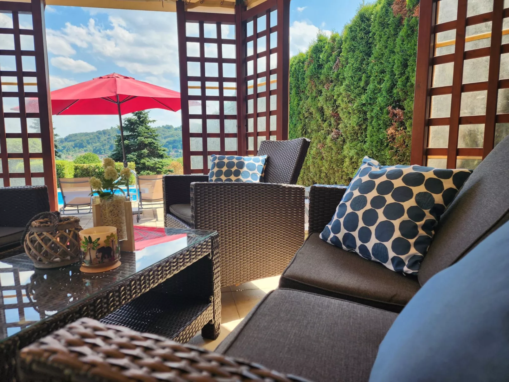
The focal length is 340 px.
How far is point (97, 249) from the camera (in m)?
0.96
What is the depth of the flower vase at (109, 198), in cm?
112.2
